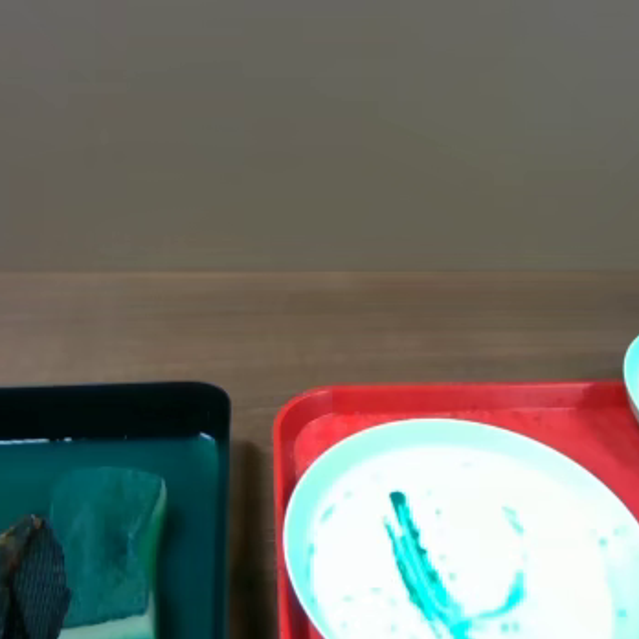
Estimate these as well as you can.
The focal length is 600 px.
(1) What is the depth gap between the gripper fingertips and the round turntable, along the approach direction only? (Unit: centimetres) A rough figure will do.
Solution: not in frame
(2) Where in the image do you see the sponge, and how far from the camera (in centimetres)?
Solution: <109, 533>, 27 centimetres
